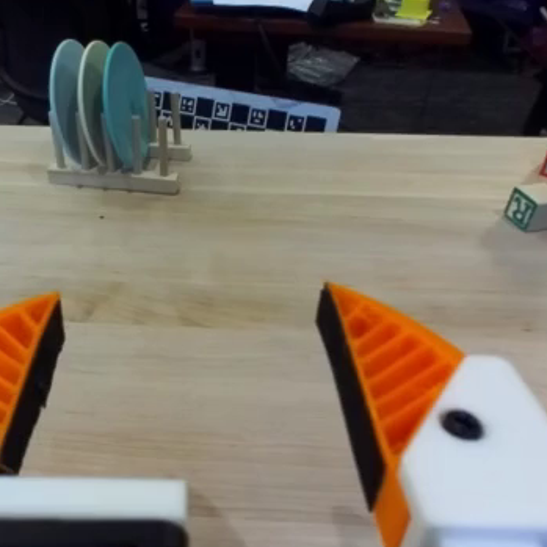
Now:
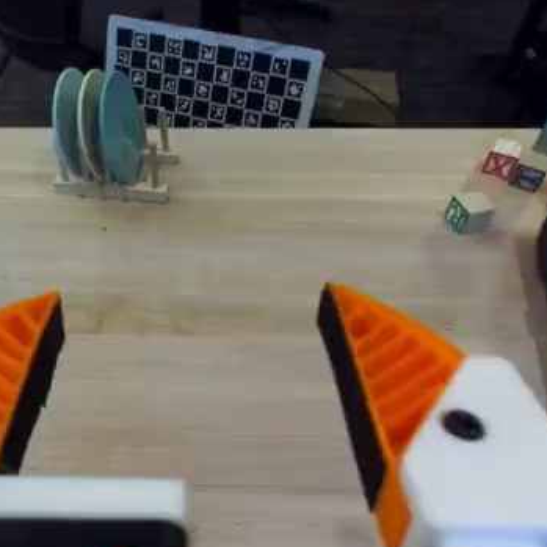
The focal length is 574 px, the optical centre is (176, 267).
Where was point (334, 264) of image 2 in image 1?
[376, 258]
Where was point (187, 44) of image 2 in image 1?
[200, 102]
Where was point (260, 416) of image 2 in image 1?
[294, 423]
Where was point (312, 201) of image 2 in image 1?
[346, 197]
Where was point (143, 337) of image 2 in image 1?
[142, 328]
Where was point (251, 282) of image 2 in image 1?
[277, 274]
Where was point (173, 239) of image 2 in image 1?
[183, 228]
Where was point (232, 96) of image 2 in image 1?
hidden
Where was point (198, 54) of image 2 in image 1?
[211, 111]
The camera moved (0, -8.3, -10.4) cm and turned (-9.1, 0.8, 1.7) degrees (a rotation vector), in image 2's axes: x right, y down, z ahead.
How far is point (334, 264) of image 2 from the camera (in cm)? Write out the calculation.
In image 1: (376, 258)
Lens distortion: small
Corrected for the turn = (376, 258) rotated by (9.1, -0.8, -1.7) degrees = (368, 160)
Disparity in y = 160 − 264 = -104 px
Pixels from centre = 160 − 267 = -107 px
Depth = (focal length × move down − pixels from centre × move ahead) ÷ disparity = (574 × (-8.3) − (-107) × (-10.4)) ÷ (-104) = (-4764.2 − 1112.8) ÷ (-104) = -5877 ÷ (-104) = 56.5 cm
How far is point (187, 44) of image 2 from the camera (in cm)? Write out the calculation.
In image 1: (200, 102)
Lens distortion: small
Corrected for the turn = (200, 102) rotated by (9.1, -0.8, -1.7) degrees = (187, -3)
Disparity in y = -3 − 44 = -47 px
Pixels from centre = -3 − 267 = -270 px
Depth = (focal length × move down − pixels from centre × move ahead) ÷ disparity = (574 × (-8.3) − (-270) × (-10.4)) ÷ (-47) = (-4764.2 − 2808) ÷ (-47) = -7572.2 ÷ (-47) = 161.1 cm
